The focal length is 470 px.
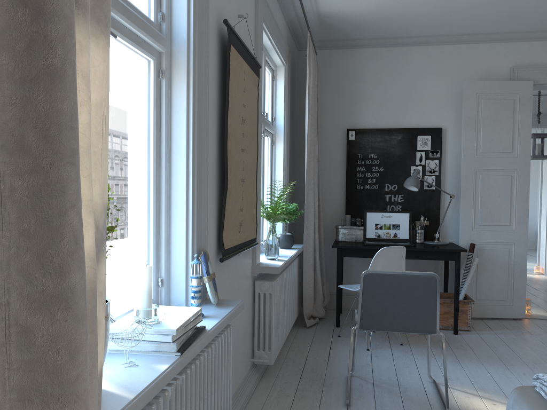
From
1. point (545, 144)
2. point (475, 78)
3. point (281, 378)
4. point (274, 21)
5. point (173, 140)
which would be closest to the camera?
point (173, 140)

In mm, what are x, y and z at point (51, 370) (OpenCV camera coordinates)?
(-286, 202, 610)

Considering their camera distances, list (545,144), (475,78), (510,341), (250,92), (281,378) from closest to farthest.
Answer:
(250,92)
(281,378)
(510,341)
(475,78)
(545,144)

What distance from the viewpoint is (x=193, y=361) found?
159 centimetres

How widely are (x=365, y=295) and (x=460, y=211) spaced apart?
2.43 meters

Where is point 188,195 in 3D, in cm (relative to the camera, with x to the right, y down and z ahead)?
(-34, -7, 188)

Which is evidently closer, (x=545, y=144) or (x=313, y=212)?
(x=313, y=212)

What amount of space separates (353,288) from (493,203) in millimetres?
1768

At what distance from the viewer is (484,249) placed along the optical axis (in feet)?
15.3

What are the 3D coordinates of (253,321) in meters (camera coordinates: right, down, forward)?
(-0.13, 0.71, 3.12)

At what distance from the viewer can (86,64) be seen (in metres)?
0.70

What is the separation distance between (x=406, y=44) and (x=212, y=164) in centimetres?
346

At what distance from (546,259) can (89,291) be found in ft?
26.9

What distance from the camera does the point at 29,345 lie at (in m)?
0.60

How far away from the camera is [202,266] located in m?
1.87

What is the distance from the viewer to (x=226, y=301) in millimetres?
2009

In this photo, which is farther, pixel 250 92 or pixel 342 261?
pixel 342 261

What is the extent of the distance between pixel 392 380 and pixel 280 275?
3.29 ft

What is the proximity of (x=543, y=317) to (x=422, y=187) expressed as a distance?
179cm

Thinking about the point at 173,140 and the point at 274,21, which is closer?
the point at 173,140

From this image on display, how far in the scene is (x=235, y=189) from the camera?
244 centimetres

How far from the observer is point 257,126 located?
2928 millimetres

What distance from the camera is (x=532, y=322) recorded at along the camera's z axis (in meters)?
4.61
